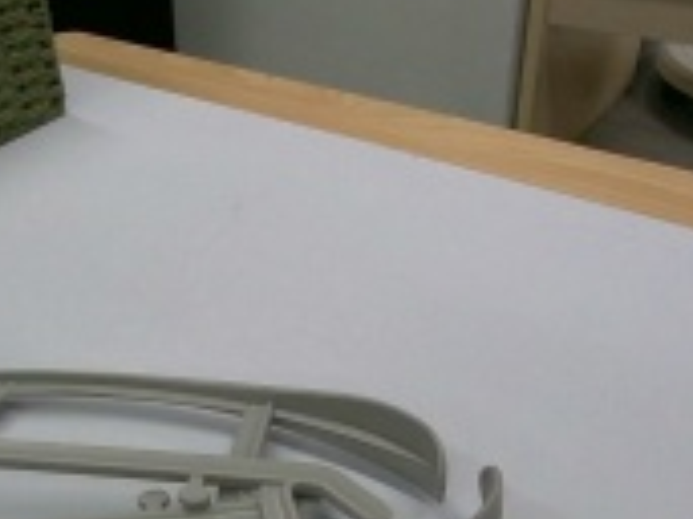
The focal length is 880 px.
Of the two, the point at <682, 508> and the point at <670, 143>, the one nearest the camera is the point at <682, 508>.
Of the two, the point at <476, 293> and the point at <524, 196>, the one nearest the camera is the point at <476, 293>.
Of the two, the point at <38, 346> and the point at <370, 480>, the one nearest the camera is the point at <370, 480>.
